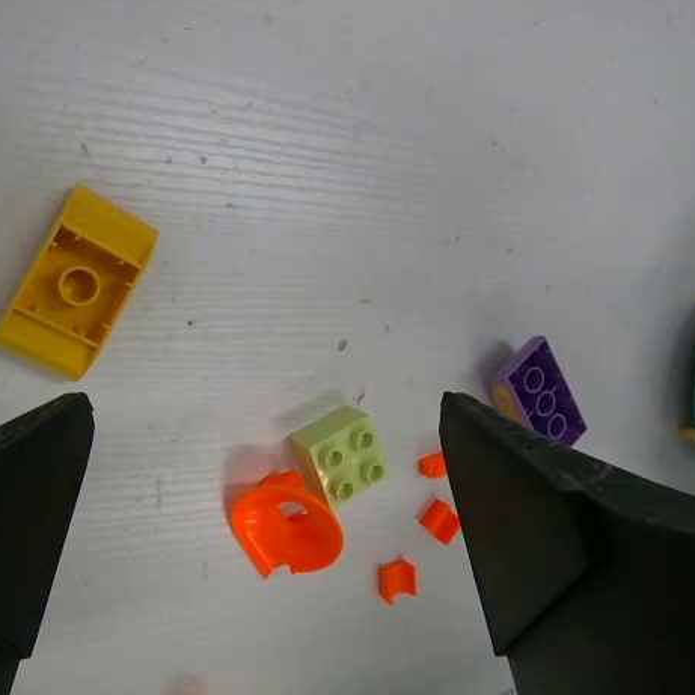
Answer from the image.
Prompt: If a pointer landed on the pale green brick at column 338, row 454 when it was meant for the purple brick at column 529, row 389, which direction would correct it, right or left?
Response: right

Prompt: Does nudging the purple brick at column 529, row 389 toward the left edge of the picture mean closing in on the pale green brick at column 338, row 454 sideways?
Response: yes

